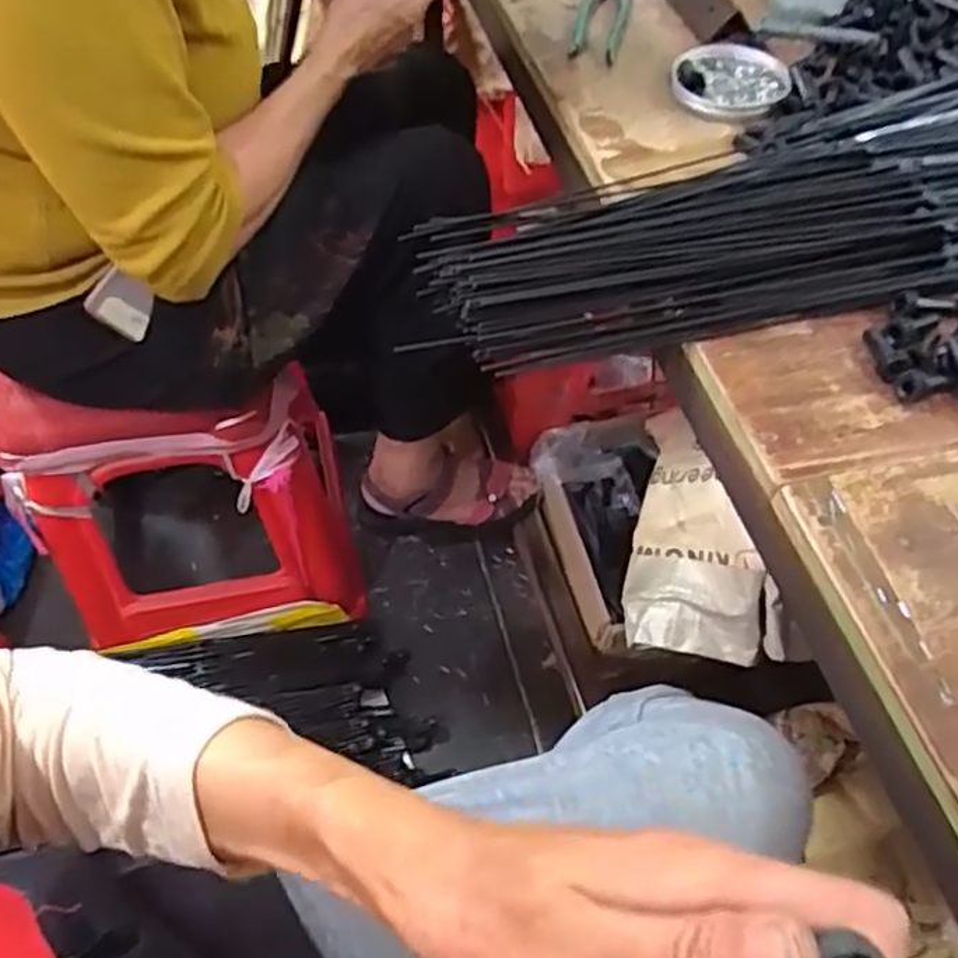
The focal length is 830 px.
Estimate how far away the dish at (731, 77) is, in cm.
66.1
